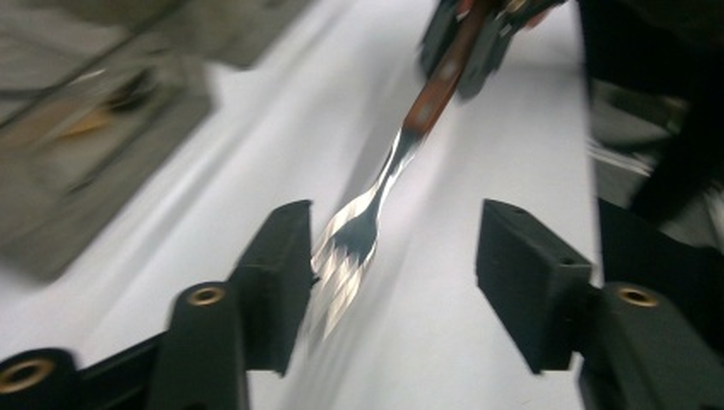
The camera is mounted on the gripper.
Query: Is it the case that the point at [376, 373] lies farther from the camera than the point at [444, 292]? (Y/N)
Result: N
Query: What's the straight distance from the point at [376, 373] over to the point at [45, 110] in centimeters? Just the number.
Result: 17.3
Query: Compute the norm of the vector from the point at [444, 292] to the point at [581, 279]. (in centimeters) Just the number.
Result: 13.1
Query: Distance of the point at [21, 193] from camera < 30cm? (Y/N)
Result: Y
